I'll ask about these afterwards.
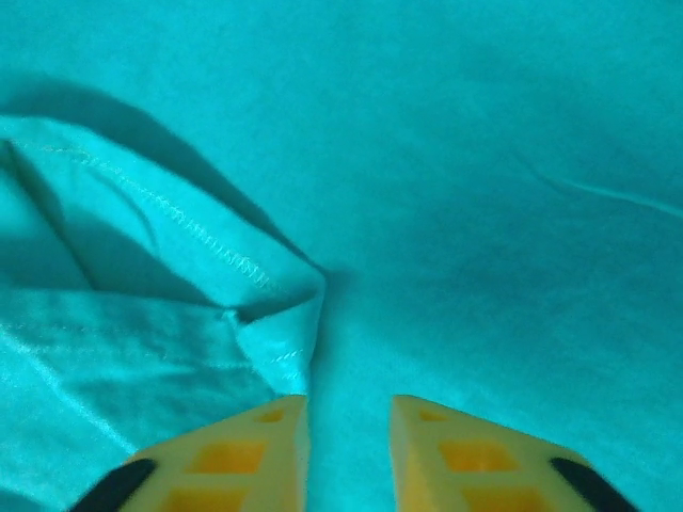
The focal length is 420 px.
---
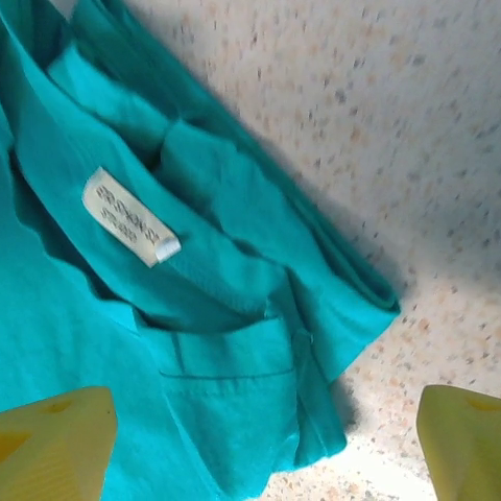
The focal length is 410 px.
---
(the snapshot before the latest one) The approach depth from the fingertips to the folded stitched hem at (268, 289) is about 2.0 inches.
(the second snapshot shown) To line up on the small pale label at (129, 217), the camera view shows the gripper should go up.
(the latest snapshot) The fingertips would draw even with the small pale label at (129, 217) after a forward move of 3.1 inches.
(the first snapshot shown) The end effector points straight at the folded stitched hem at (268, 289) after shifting 1.0 inches left and 0.1 inches up.
